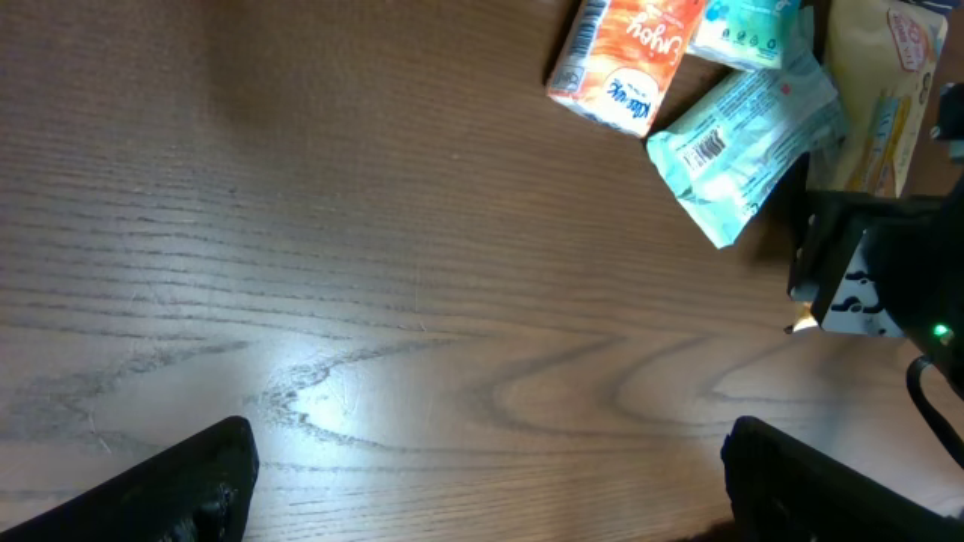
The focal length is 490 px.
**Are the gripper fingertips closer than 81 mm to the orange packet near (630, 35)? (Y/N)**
N.

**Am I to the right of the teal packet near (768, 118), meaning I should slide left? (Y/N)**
N.

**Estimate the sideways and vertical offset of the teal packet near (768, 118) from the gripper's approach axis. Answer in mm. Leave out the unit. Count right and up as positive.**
[156, 31]

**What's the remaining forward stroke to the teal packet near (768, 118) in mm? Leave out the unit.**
207

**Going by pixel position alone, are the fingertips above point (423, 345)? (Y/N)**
N.

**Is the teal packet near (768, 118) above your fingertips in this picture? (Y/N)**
Y.

